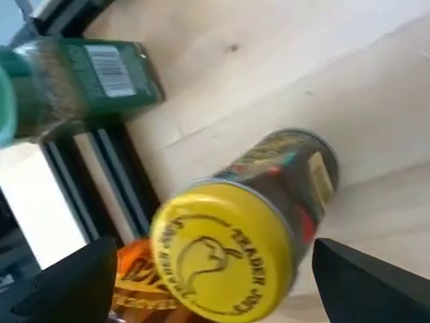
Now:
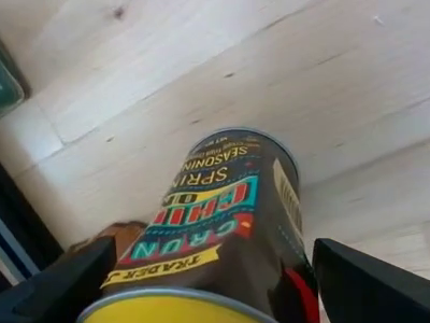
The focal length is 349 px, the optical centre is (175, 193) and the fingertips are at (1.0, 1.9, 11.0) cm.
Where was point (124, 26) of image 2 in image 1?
[236, 56]
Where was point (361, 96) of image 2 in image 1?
[408, 112]
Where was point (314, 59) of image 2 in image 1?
[374, 82]
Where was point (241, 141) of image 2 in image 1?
[295, 136]
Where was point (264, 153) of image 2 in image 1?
[308, 145]
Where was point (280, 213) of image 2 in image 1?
[304, 175]
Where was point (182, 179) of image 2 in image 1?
[249, 153]
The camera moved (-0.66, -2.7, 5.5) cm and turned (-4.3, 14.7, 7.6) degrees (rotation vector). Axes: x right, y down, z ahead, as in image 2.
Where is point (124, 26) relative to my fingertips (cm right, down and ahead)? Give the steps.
Match in image 1: (236, 56)
Lens distortion: small
With the camera's turn undone = (236, 56) rotated by (4.3, -14.7, -7.6) degrees = (126, 24)
Shift in x = 126 - 124 = 2 px, too small to triangulate
Depth: about 13.2 cm
Right of the camera = (x - centre x) * depth / focal length = (124 - 175) * 13.2 / 349 = -1.9 cm
Down from the camera = (y - centre y) * depth / focal length = (26 - 193) * 13.2 / 349 = -6.3 cm
Offset = (right, down, depth) - fingertips = (-1.9, -6.3, 13.2) - (1.0, 1.9, 11.0) = (-2.9, -8.2, 2.2) cm
If I closed now, would that point be between the fingertips? no
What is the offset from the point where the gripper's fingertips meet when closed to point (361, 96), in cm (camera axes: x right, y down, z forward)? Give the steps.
Match in image 1: (408, 112)
Lens distortion: small
With the camera's turn undone = (408, 112) rotated by (4.3, -14.7, -7.6) degrees = (286, 73)
Shift in x = 286 - 361 = -75 px
Pixels from centre = 286 - 175 = 111 px
Depth = (focal length * move right - pixels from centre * move ahead) / shift = (349 * (-0.66) - 111 * 5.5) / (-75) = (-230.34 - 610.5) / (-75) = -840.84 / (-75) = 11.2 cm
Right of the camera = (x - centre x) * depth / focal length = (361 - 175) * 11.2 / 349 = 6.0 cm
Down from the camera = (y - centre y) * depth / focal length = (96 - 193) * 11.2 / 349 = -3.1 cm
Offset = (right, down, depth) - fingertips = (6.0, -3.1, 11.2) - (1.0, 1.9, 11.0) = (5.0, -5.0, 0.2) cm
If I closed now, would that point be between the fingertips? no
